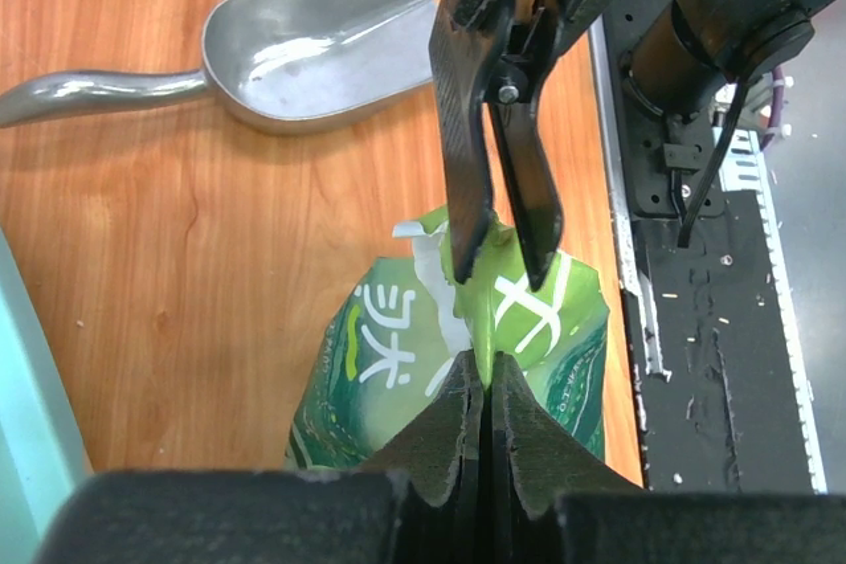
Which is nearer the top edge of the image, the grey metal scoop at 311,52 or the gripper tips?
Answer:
the grey metal scoop at 311,52
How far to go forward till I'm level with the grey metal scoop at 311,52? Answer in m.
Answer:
0.246 meters
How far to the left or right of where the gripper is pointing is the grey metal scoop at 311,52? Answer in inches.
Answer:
left: 4.2 inches
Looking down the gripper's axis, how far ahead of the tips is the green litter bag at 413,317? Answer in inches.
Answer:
0.8 inches
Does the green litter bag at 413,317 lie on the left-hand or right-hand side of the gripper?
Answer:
left
